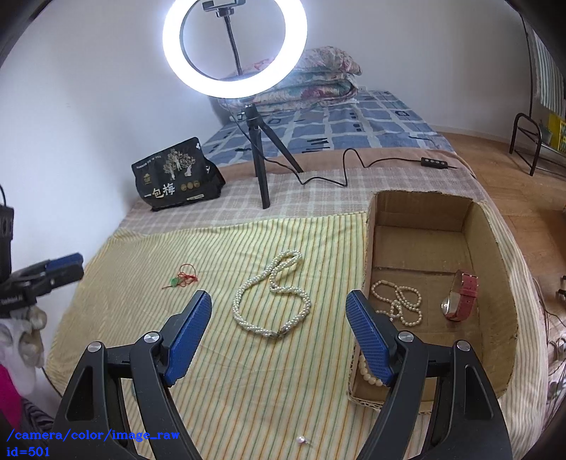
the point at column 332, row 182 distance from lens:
42.2 centimetres
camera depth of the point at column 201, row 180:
46.8 centimetres
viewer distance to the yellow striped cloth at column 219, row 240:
38.4 centimetres
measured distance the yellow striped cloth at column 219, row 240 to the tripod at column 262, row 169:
15.8 centimetres
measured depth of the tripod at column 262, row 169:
41.0 centimetres
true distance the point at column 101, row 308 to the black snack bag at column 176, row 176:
35.5 centimetres
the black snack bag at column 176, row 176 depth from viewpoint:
47.2 centimetres
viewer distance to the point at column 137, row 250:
42.5 centimetres
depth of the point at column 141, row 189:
49.6 centimetres
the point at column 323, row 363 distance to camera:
20.1 centimetres
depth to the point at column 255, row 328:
24.4 centimetres
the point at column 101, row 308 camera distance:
32.4 centimetres
